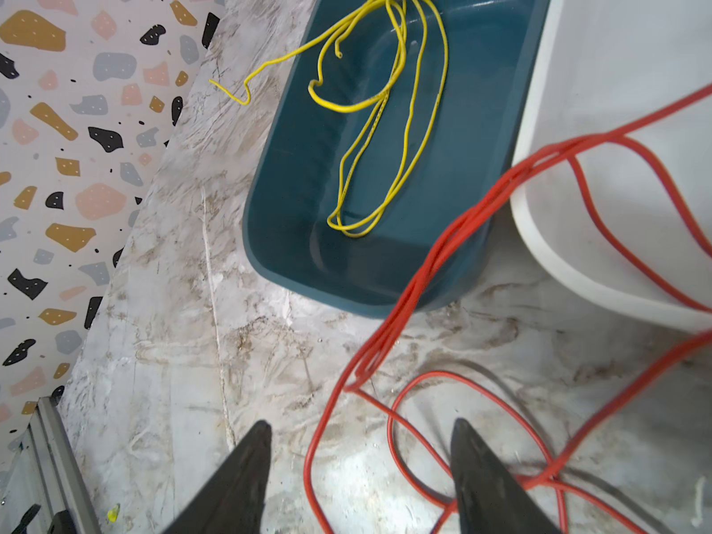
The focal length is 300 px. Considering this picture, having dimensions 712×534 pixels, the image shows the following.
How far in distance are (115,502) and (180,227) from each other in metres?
0.291

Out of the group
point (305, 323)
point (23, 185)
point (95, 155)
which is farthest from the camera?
point (95, 155)

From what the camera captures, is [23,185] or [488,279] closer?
[488,279]

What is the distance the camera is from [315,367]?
232 mm

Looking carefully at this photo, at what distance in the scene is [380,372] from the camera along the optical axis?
8.01 inches

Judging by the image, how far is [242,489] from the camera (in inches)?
2.88

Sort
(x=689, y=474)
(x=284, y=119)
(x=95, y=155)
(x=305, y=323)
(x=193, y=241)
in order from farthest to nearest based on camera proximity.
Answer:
(x=95, y=155), (x=193, y=241), (x=305, y=323), (x=284, y=119), (x=689, y=474)

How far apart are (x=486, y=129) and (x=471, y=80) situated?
4.3 centimetres

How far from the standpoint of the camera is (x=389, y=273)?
0.214 meters

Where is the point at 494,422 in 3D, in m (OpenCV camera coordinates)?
(0.075, 0.079, 0.163)

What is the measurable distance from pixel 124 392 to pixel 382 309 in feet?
1.272

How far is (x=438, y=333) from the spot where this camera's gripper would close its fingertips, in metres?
0.108

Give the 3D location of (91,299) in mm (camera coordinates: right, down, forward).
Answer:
(-446, 51, 513)

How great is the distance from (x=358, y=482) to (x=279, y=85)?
373mm

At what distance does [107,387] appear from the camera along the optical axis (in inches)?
15.44

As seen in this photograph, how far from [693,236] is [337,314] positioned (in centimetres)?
20.1

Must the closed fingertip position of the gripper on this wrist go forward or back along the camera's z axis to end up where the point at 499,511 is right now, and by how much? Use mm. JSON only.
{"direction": "back", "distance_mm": 32}

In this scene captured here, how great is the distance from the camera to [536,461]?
15.0cm

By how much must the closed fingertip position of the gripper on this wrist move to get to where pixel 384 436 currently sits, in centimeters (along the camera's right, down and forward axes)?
(1.8, 5.1, 9.7)

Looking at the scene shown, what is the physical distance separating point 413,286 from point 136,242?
0.477m

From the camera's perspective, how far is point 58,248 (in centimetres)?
46.5

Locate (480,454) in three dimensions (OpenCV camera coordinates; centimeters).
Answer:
(3.2, 4.4, 7.6)

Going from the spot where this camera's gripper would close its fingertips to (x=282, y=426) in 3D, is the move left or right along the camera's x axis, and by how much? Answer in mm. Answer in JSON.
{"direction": "left", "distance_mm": 57}

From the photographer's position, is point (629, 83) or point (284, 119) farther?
point (284, 119)

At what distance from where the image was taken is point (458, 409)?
174 mm

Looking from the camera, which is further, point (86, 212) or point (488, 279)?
point (86, 212)

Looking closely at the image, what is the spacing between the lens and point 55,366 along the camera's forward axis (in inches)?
19.76
